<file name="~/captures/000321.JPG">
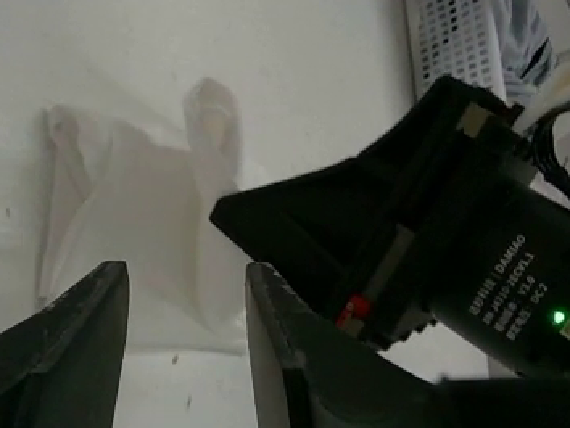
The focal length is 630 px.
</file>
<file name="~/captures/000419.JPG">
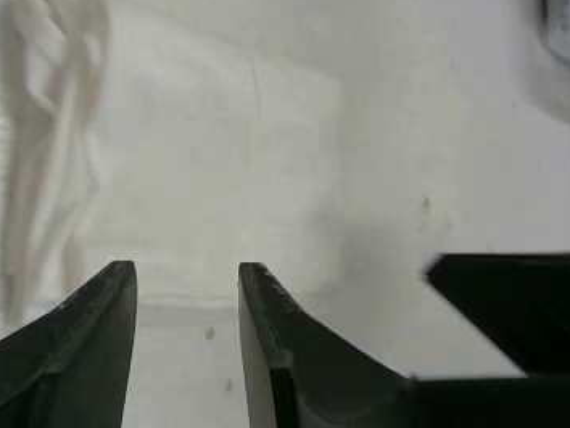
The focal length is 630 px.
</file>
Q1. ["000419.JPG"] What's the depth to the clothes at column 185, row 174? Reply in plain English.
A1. From the lens, the clothes at column 185, row 174 are about 10.5 in away.

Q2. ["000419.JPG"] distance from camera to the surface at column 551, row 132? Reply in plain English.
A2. The distance between the lens and the surface at column 551, row 132 is 23.6 in.

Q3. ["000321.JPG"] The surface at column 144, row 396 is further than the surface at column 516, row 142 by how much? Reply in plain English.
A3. Taking the surface at column 516, row 142 as the reference, the surface at column 144, row 396 is farther away by 5.0 in.

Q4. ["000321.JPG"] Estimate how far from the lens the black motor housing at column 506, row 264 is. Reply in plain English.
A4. Judging by eye, the black motor housing at column 506, row 264 is 8.1 in from the camera.

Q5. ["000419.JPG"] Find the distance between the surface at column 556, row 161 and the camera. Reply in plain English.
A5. Judging by eye, the surface at column 556, row 161 is 23.7 in from the camera.

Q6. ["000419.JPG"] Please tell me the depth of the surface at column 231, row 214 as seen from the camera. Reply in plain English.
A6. The scene depth at the surface at column 231, row 214 is 11.4 in.

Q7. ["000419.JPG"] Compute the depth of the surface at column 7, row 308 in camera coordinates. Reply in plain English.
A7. The surface at column 7, row 308 appears at a camera distance of 8.1 in.

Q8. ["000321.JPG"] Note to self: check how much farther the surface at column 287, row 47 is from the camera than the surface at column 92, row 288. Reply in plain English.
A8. Relative to the camera, the surface at column 287, row 47 is deeper than the surface at column 92, row 288 by 15.9 in.

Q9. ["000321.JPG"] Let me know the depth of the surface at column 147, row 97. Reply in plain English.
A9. The scene depth at the surface at column 147, row 97 is 14.6 in.

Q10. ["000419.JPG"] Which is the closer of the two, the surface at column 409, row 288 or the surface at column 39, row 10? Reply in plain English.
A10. Comparing how far the surface at column 409, row 288 and the surface at column 39, row 10 are from the camera, the nearer is the surface at column 39, row 10.

